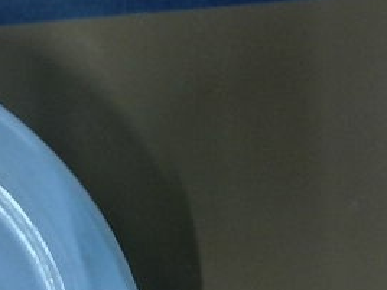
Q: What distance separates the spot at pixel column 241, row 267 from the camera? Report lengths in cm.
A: 20.1 cm.
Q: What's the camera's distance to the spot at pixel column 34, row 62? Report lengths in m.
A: 0.184 m.
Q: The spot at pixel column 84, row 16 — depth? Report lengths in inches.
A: 7.2 in.
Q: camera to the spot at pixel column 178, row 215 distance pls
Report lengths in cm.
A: 19.6 cm.
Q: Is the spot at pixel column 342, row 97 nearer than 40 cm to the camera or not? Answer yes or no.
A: Yes.
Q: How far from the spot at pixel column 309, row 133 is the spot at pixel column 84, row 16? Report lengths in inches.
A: 2.8 in.
